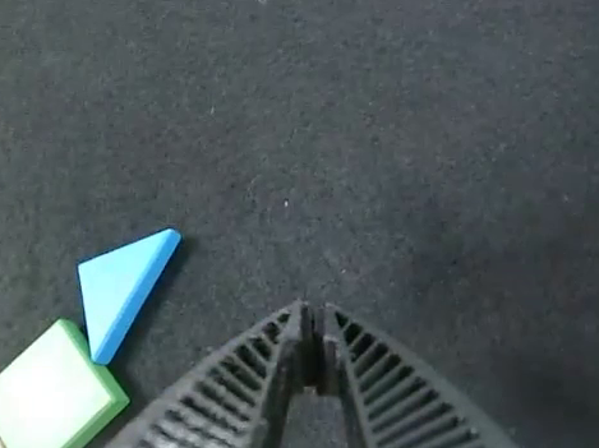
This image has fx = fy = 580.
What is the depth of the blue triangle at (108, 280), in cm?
19.6
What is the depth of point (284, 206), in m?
0.19
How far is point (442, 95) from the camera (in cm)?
19.3
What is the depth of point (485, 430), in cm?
9.2
